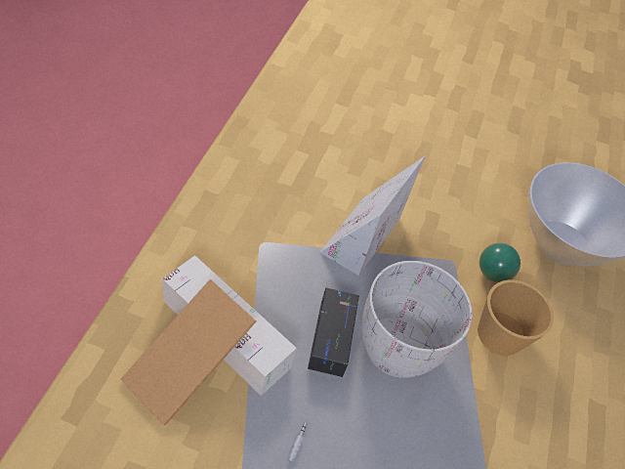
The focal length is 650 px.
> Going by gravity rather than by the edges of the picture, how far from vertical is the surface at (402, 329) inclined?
90 degrees
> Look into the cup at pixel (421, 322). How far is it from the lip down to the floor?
7.9 cm
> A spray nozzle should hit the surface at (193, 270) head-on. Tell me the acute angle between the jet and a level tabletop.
90 degrees
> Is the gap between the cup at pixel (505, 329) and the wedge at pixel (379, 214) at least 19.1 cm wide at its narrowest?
nope
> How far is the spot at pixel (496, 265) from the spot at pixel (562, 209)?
14.6 cm
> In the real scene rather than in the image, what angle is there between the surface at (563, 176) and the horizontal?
69 degrees
